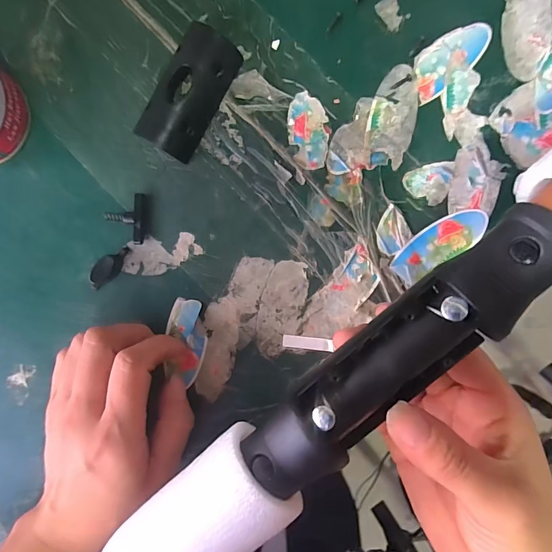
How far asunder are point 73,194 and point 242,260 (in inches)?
4.91

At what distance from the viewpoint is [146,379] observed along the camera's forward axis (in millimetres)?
215

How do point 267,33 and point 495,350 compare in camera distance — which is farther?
point 495,350

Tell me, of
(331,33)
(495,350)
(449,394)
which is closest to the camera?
(449,394)

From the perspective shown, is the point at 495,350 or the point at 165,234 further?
the point at 495,350

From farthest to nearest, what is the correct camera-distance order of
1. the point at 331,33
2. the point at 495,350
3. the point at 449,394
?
1. the point at 495,350
2. the point at 331,33
3. the point at 449,394

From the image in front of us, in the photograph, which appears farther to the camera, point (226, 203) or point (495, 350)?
point (495, 350)

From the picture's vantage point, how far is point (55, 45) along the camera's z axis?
0.26 m

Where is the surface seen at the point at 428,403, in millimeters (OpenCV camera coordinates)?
(83, 70, 208)

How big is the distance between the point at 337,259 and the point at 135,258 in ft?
0.44

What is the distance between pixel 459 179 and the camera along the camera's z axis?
23.3 centimetres

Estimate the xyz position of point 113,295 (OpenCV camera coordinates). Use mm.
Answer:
(-111, 13, 259)

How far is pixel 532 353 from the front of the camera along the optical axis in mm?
899

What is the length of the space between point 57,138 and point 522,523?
12.93 inches

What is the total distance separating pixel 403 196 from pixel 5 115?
0.838ft

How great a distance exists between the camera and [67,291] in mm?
259

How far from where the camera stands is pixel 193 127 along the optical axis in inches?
9.60

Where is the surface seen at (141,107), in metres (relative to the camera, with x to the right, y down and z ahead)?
(-0.088, -0.110, 0.248)

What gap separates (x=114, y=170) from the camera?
9.99 inches

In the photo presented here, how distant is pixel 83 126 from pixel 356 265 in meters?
0.20

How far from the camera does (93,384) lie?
213 millimetres

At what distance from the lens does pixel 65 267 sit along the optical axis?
261 mm

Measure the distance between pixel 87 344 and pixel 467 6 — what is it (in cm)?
30.2
